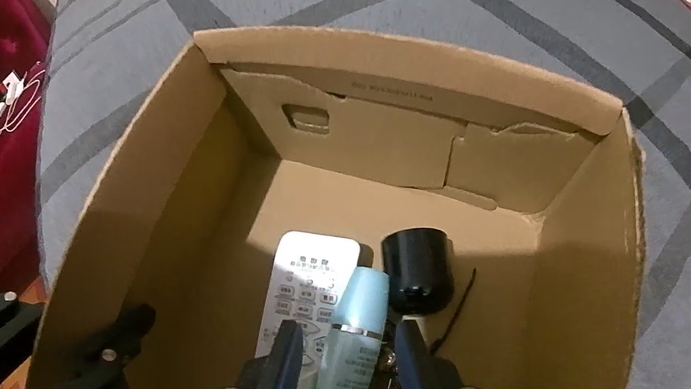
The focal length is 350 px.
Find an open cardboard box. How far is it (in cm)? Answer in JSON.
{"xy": [141, 165], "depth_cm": 14.2}
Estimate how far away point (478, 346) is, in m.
0.188
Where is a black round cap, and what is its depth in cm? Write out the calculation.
Pixel: (415, 269)
Opposite edges: (414, 228), (422, 316)
Size in pixels = sqrt((422 - 414)^2 + (316 - 228)^2) = 88 px
Physical size: about 4.6 cm
Distance from the camera = focal length * physical size / size in pixels = 350 * 4.6 / 88 = 18.3 cm
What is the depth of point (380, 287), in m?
0.167
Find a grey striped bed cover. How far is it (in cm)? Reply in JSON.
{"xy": [528, 33], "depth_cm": 30.3}
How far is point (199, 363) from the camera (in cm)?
19.8
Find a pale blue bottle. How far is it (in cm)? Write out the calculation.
Pixel: (352, 346)
Opposite edges: (324, 349), (377, 362)
Size in pixels = sqrt((377 - 324)^2 + (362 - 349)^2) = 55 px
Physical size: about 2.5 cm
Distance from the camera = focal length * physical size / size in pixels = 350 * 2.5 / 55 = 15.9 cm
